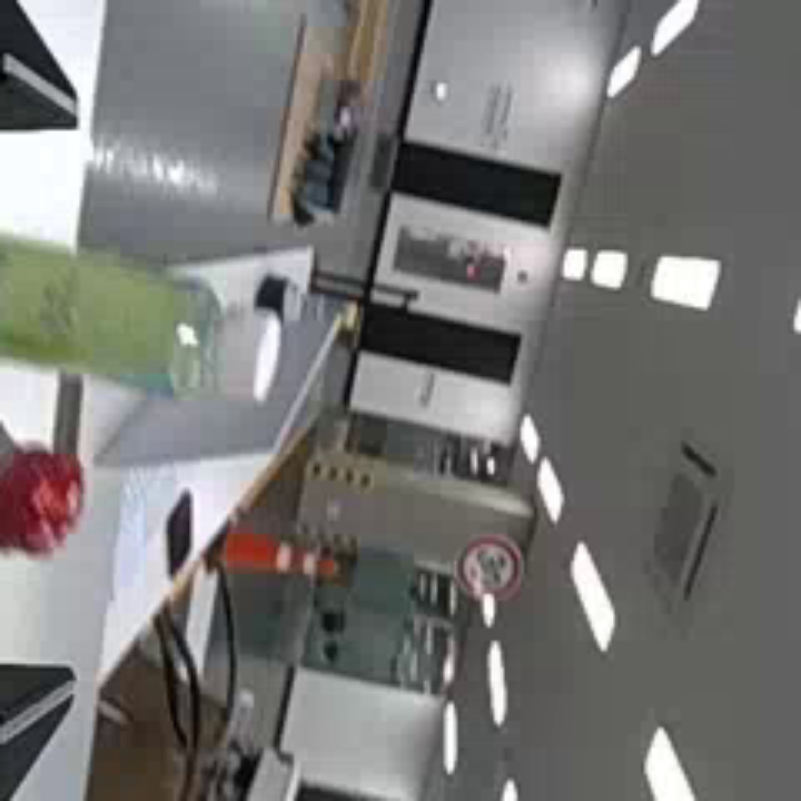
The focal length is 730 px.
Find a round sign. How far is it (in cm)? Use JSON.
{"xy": [492, 559], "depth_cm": 498.0}
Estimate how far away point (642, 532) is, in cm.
496.8
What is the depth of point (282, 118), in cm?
420.6
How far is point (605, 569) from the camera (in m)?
5.622
